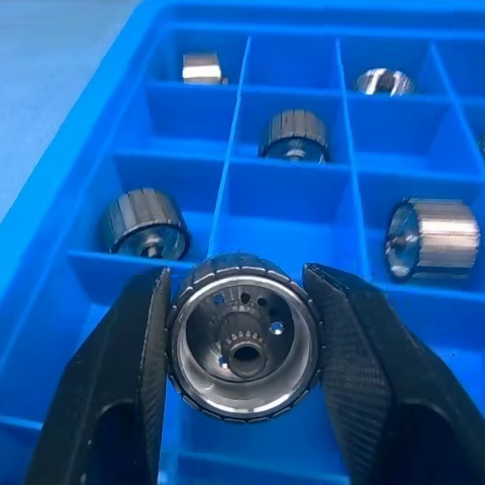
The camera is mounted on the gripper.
How far away from the viewer does the roller sit? Measure in millimeters. Leave out the unit.
Answer: 87
With the gripper opened to 20 millimeters, will the roller fit between the fingers?
Answer: No
